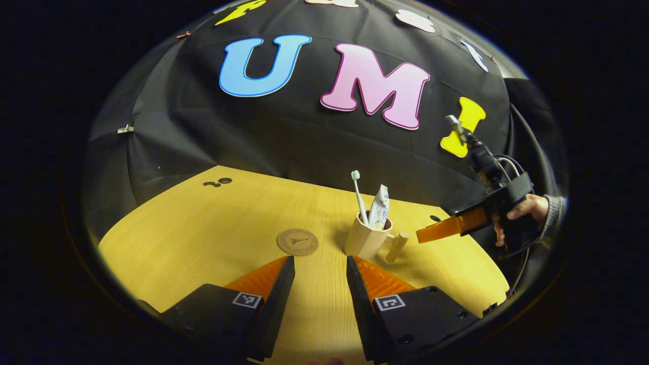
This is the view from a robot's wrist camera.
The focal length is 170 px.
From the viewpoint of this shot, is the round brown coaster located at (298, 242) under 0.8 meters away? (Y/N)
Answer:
Y
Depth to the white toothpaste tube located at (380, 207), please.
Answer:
Approximately 0.290 meters
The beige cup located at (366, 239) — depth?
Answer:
Approximately 0.286 meters
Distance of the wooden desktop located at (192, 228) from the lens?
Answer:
Approximately 0.266 meters
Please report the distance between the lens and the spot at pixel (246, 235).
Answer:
Approximately 0.312 meters
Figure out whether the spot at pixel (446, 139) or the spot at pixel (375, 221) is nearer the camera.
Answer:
The spot at pixel (375, 221)
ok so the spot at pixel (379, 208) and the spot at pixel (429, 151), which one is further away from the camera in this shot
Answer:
The spot at pixel (429, 151)
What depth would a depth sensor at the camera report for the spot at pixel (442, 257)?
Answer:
Approximately 0.333 meters
